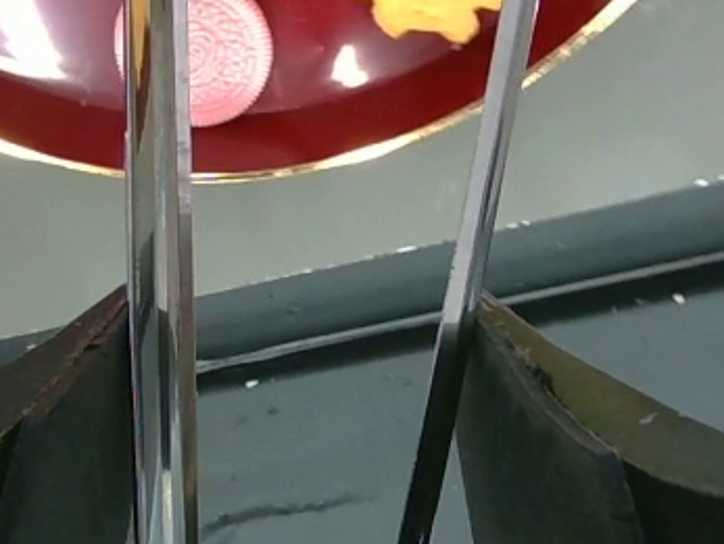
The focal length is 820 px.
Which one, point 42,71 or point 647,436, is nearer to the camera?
point 647,436

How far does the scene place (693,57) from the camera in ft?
0.798

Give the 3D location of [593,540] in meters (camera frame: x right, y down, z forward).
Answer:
(0.020, 0.024, 0.077)

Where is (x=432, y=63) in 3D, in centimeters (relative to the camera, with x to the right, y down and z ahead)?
(2.0, -6.0, 23.2)

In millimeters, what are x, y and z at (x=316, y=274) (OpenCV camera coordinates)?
(-16, 0, 282)

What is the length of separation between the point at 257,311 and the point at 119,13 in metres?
0.116

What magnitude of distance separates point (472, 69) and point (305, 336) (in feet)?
0.395

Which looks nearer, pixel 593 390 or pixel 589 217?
pixel 593 390

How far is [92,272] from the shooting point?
274 millimetres

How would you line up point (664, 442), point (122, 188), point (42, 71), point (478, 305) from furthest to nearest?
point (122, 188) > point (42, 71) > point (478, 305) > point (664, 442)

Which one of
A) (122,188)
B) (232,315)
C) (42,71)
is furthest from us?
(232,315)

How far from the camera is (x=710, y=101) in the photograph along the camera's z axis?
0.822ft

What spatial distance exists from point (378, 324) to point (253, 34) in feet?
0.391

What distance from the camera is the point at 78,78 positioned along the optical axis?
0.763 ft

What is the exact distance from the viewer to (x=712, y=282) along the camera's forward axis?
0.942 ft

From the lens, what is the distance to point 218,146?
0.762ft

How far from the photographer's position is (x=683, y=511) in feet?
0.192

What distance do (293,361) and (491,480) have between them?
19.0 cm

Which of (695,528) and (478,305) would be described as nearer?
(695,528)

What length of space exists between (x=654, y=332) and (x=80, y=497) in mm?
234

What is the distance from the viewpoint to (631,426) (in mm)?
87

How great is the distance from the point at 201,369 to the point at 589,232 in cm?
14.6

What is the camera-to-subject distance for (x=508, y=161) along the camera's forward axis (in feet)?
0.850
